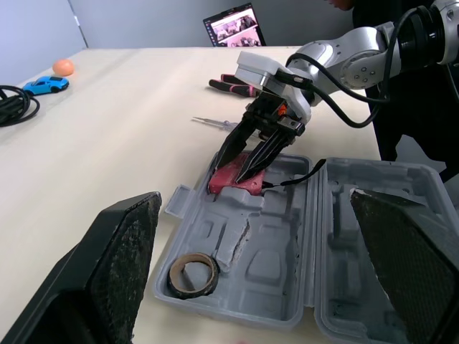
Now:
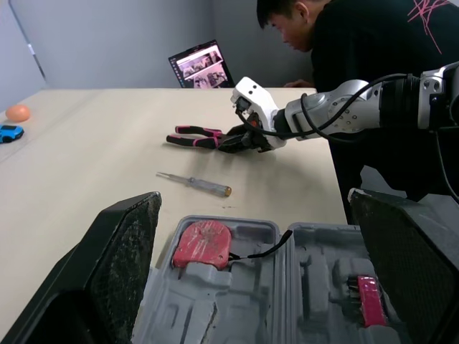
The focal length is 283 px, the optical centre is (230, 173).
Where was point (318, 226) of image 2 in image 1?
[351, 161]
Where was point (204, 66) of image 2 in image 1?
[238, 30]
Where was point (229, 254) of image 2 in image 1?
[263, 182]
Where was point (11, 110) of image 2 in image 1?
[57, 64]
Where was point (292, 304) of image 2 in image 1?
[323, 224]
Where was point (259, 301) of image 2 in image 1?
[290, 222]
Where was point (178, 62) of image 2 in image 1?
[212, 25]
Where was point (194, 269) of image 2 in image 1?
[229, 192]
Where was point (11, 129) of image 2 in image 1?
[58, 80]
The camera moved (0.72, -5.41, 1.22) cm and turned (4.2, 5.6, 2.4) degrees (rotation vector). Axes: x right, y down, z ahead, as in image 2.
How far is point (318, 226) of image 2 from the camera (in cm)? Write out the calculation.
Match in image 1: (351, 161)
Lens distortion: small
With the camera's turn undone = (351, 161) rotated by (-4.2, -5.6, -2.4) degrees = (319, 178)
Shift in y = 178 − 226 = -48 px
Pixels from centre = 178 − 173 = 5 px
Depth = (focal length × move down − pixels from centre × move ahead) ÷ shift = (283 × (-5.41) − 5 × 1.22) ÷ (-48) = (-1531.03 − 6.1) ÷ (-48) = -1537.13 ÷ (-48) = 32.0 cm
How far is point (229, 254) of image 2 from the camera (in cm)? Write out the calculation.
Match in image 1: (263, 182)
Lens distortion: small
With the camera's turn undone = (263, 182) rotated by (-4.2, -5.6, -2.4) degrees = (236, 202)
Shift in y = 202 − 254 = -52 px
Pixels from centre = 202 − 173 = 29 px
Depth = (focal length × move down − pixels from centre × move ahead) ÷ shift = (283 × (-5.41) − 29 × 1.22) ÷ (-52) = (-1531.03 − 35.38) ÷ (-52) = -1566.41 ÷ (-52) = 30.1 cm
